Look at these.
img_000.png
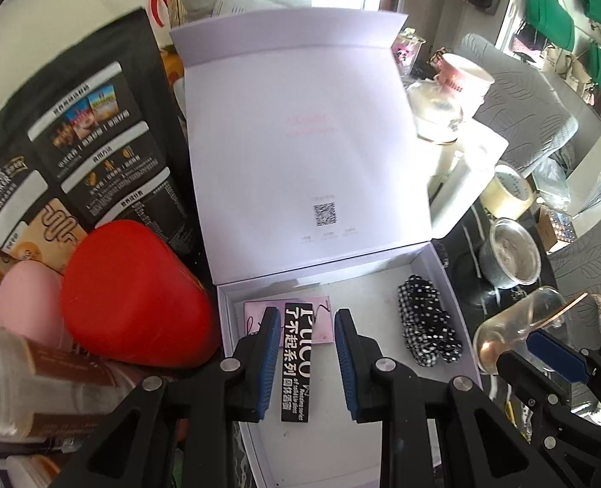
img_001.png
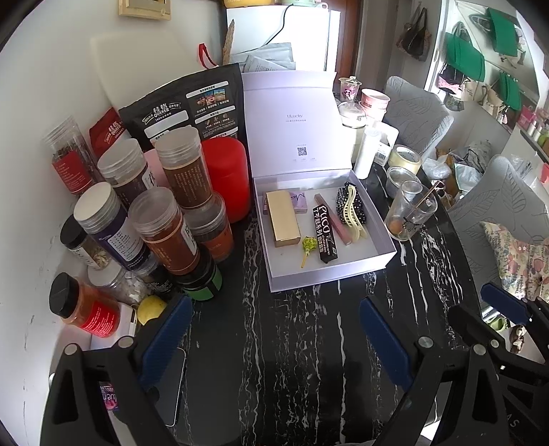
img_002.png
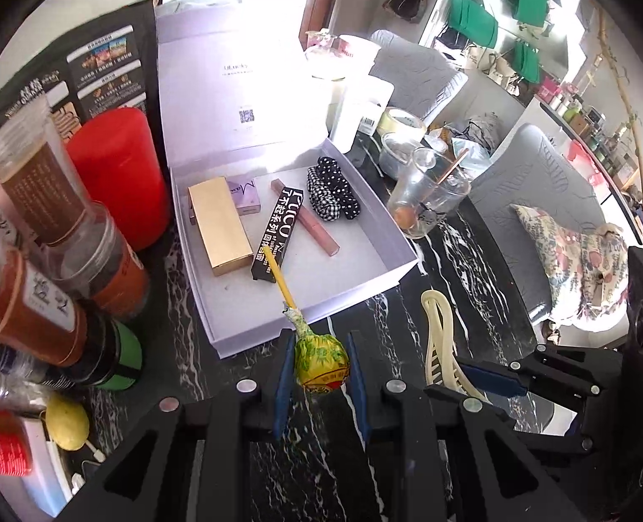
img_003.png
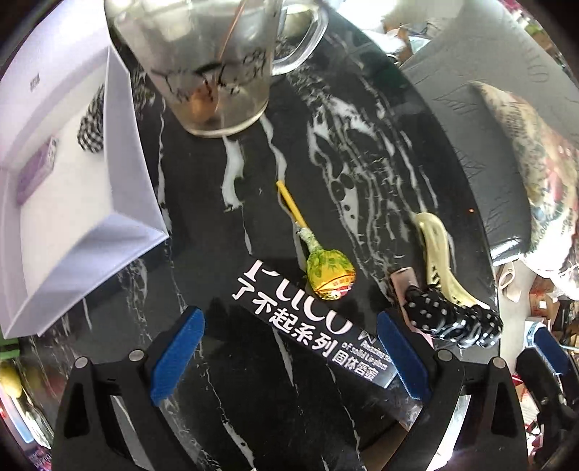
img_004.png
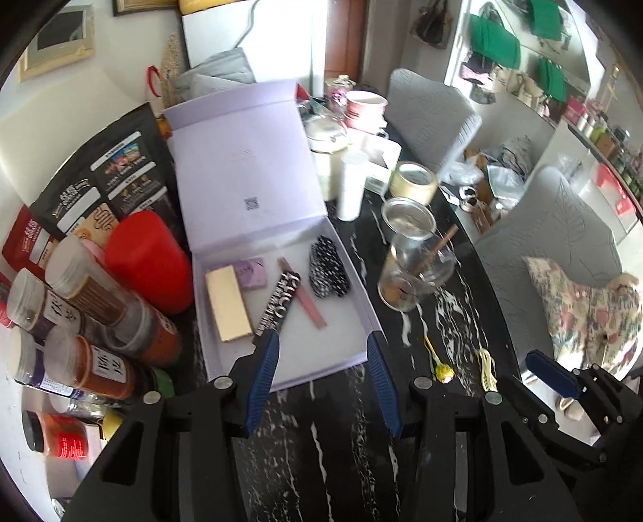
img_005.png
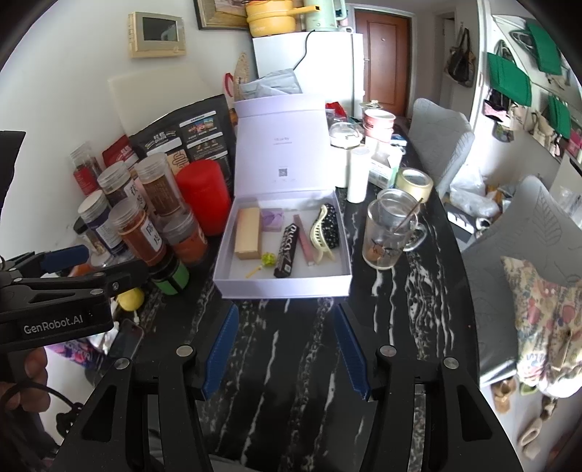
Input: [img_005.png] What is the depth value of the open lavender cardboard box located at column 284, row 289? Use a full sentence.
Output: The distance between the lens and the open lavender cardboard box located at column 284, row 289 is 358 millimetres.
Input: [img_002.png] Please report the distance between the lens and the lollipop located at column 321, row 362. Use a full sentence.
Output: The estimated depth of the lollipop located at column 321, row 362 from the camera is 103 millimetres.
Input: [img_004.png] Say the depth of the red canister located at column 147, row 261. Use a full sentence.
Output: The red canister located at column 147, row 261 lies at roughly 248 millimetres from the camera.
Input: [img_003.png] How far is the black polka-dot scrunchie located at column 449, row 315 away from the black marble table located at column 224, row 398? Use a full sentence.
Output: The vector from the black polka-dot scrunchie located at column 449, row 315 to the black marble table located at column 224, row 398 has a length of 151 millimetres.
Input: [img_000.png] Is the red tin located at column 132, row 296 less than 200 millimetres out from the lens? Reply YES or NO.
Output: YES
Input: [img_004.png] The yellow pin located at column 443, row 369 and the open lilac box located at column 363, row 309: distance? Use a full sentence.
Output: The yellow pin located at column 443, row 369 and the open lilac box located at column 363, row 309 are 147 millimetres apart.
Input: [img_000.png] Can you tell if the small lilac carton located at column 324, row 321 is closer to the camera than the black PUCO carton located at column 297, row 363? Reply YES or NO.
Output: NO
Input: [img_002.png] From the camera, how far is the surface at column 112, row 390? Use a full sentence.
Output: The surface at column 112, row 390 has a depth from the camera of 175 millimetres.
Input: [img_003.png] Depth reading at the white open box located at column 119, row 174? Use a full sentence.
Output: The camera is separated from the white open box located at column 119, row 174 by 91 millimetres.
